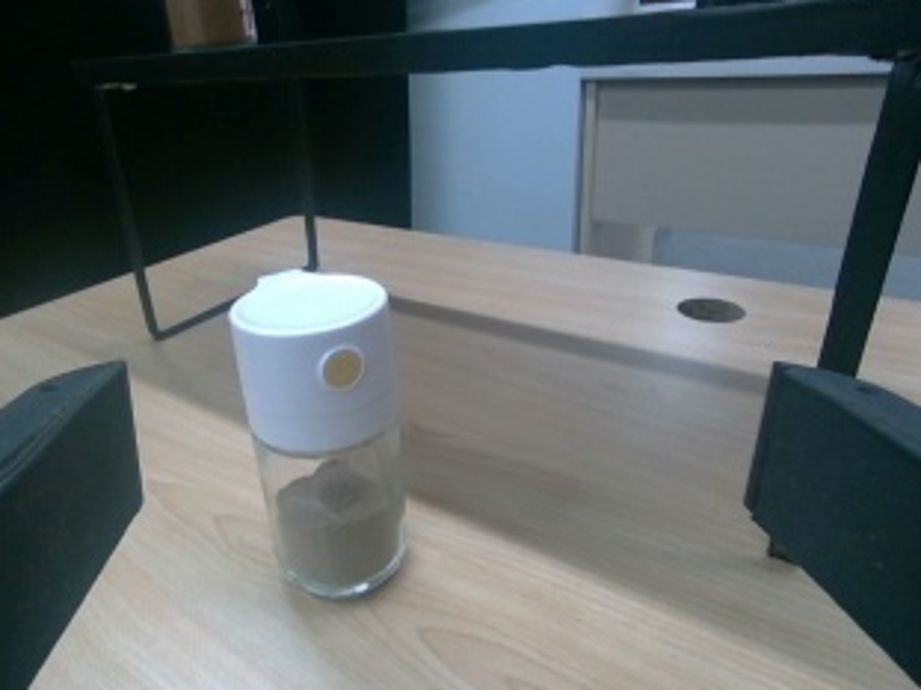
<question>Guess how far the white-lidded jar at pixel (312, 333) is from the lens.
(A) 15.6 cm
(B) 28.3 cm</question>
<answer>(B)</answer>
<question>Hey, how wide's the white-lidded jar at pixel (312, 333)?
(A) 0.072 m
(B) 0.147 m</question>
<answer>(A)</answer>
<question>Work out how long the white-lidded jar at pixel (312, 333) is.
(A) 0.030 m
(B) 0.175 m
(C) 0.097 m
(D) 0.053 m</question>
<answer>(B)</answer>
